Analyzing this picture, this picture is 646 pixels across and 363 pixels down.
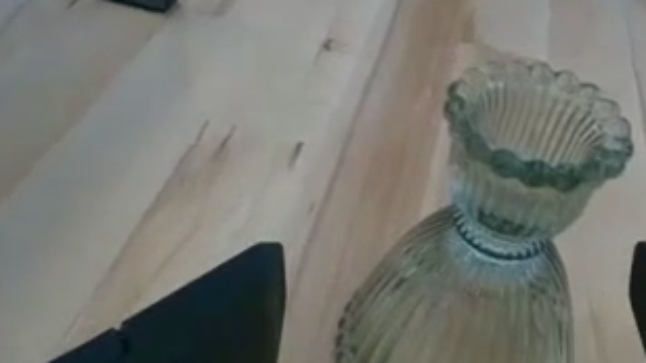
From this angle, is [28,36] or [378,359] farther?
[28,36]

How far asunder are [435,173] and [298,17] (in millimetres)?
123

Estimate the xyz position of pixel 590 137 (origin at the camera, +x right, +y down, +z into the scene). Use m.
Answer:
(0.059, -0.010, 0.143)

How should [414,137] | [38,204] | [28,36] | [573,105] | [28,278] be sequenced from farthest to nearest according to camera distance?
1. [28,36]
2. [414,137]
3. [38,204]
4. [28,278]
5. [573,105]

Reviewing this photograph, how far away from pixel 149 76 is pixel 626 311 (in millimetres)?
209

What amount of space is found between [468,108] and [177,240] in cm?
12.2

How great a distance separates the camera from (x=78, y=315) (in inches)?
8.18

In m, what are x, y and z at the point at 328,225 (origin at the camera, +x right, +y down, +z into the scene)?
(0.003, 0.015, 0.240)

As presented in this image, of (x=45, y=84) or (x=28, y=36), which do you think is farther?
(x=28, y=36)

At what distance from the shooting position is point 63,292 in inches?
8.38

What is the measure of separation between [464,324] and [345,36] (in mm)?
190

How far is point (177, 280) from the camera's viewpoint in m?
0.219

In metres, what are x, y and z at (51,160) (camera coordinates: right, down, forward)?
(-0.096, -0.008, 0.254)

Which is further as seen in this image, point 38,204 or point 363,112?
point 363,112

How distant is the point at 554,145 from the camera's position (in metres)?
0.149

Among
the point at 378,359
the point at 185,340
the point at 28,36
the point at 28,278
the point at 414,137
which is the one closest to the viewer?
the point at 185,340

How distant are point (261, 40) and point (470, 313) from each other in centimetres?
18.8

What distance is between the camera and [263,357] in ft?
0.318

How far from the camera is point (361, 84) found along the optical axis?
0.994ft

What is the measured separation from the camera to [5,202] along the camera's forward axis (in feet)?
0.782

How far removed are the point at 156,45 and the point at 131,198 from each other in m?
0.097

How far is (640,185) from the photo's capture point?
0.267 m

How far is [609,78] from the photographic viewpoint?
1.065 feet
